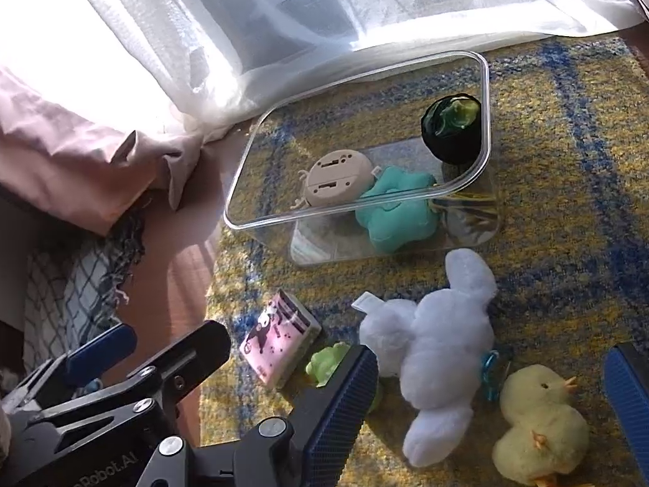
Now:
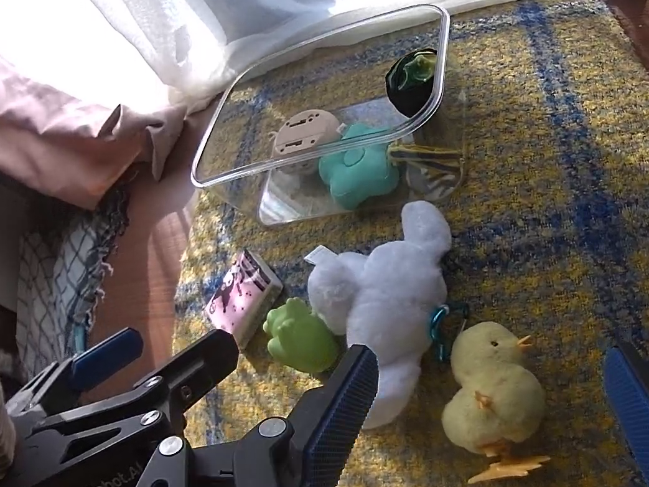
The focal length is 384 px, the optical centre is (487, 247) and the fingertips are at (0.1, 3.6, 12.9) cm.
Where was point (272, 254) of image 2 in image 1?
[307, 295]
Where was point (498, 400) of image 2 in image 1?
[551, 438]
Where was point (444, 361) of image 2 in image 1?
[492, 402]
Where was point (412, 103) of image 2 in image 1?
[450, 149]
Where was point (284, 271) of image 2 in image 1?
[321, 313]
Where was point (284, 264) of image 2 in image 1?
[321, 306]
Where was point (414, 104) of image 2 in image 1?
[452, 152]
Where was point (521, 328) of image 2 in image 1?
[563, 368]
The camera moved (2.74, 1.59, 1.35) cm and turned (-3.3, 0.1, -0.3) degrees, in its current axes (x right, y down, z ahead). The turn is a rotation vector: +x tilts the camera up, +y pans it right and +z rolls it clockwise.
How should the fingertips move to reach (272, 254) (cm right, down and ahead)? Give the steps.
Same point in image 1: (307, 295)
Lens distortion: too large to triangulate
Depth by eye ≈ 29.1 cm
Right of the camera ≈ -18.4 cm
Down from the camera ≈ 0.6 cm
From the fingertips = (right, down, depth) - fingertips = (-18.4, 0.6, 29.1) - (0.1, 3.6, 12.9) = (-18.5, -3.0, 16.2) cm
Would closing now pinch that exact spot? no
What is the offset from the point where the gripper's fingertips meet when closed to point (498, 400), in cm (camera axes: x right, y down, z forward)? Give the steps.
Same point in image 1: (551, 438)
Lens distortion: too large to triangulate
Depth by eye ≈ 18.1 cm
Right of the camera ≈ 0.6 cm
Down from the camera ≈ 7.7 cm
From the fingertips = (right, down, depth) - fingertips = (0.6, 7.7, 18.1) - (0.1, 3.6, 12.9) = (0.5, 4.1, 5.2) cm
Would closing now pinch that exact spot? no
